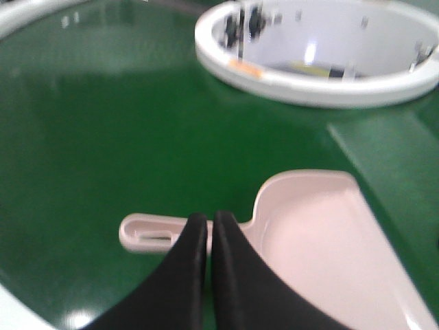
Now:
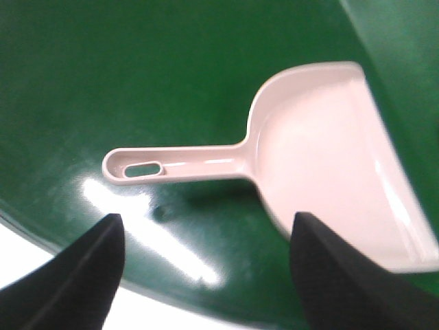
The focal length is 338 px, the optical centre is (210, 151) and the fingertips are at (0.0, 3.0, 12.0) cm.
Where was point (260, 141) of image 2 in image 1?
[266, 233]
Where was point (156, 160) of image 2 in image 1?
[168, 230]
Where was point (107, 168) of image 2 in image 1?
[125, 230]
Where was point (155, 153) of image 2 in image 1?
[168, 225]
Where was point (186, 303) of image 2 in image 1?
out of view
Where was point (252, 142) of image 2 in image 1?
[258, 229]
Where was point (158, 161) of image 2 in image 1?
[170, 231]
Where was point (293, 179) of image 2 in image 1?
[298, 272]
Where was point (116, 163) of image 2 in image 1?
[133, 229]
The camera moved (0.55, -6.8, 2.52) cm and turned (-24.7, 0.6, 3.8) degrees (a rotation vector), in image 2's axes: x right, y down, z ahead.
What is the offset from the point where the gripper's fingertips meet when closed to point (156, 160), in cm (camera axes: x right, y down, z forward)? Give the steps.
Same point in image 1: (168, 230)
Lens distortion: small
With the camera's turn undone = (168, 230) rotated by (24.7, -0.6, -3.8) degrees = (165, 85)
Disparity in y = 85 − 160 = -75 px
Pixels from centre = 85 − 151 = -66 px
Depth = (focal length × move down − pixels from centre × move ahead) ÷ disparity = (338 × (-6.8) − (-66) × 2.52) ÷ (-75) = (-2298.4 − (-166.32)) ÷ (-75) = -2132.08 ÷ (-75) = 28.4 cm
Right of the camera = (x − centre x) × depth ÷ focal length = (156 − 210) × 28.4 ÷ 338 = -4.5 cm
Down from the camera = (y − centre y) × depth ÷ focal length = (160 − 151) × 28.4 ÷ 338 = 0.8 cm
From the fingertips = (right, down, depth) − fingertips = (-4.5, 0.8, 28.4) − (0.0, 3.0, 12.0) = (-4.5, -2.2, 16.4) cm
Between the fingers? no
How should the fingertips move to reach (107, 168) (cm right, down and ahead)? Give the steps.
Same point in image 1: (125, 230)
Lens distortion: small
With the camera's turn undone = (125, 230) rotated by (24.7, -0.6, -3.8) degrees = (123, 88)
Disparity in y = 88 − 168 = -80 px
Pixels from centre = 88 − 151 = -63 px
Depth = (focal length × move down − pixels from centre × move ahead) ÷ disparity = (338 × (-6.8) − (-63) × 2.52) ÷ (-80) = (-2298.4 − (-158.76)) ÷ (-80) = -2139.64 ÷ (-80) = 26.7 cm
Right of the camera = (x − centre x) × depth ÷ focal length = (107 − 210) × 26.7 ÷ 338 = -8.1 cm
Down from the camera = (y − centre y) × depth ÷ focal length = (168 − 151) × 26.7 ÷ 338 = 1.3 cm
From the fingertips = (right, down, depth) − fingertips = (-8.1, 1.3, 26.7) − (0.0, 3.0, 12.0) = (-8.1, -1.7, 14.7) cm
Between the fingers? no
